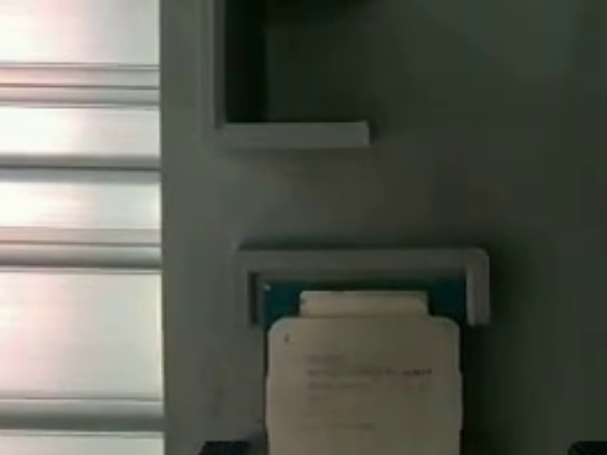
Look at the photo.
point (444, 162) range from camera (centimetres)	21.3
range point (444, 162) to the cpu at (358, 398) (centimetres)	5.7
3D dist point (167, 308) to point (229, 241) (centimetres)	2.2
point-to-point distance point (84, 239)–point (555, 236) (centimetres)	11.2
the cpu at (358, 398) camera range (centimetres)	20.6
